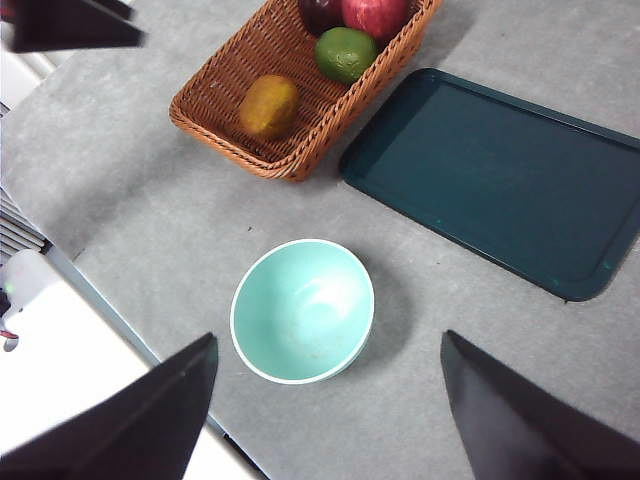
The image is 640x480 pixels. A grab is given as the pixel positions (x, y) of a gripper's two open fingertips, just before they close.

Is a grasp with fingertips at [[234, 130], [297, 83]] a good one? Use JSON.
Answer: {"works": true}

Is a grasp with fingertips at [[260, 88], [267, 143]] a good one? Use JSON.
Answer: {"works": true}

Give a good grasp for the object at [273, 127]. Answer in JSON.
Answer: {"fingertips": [[241, 137], [303, 89]]}

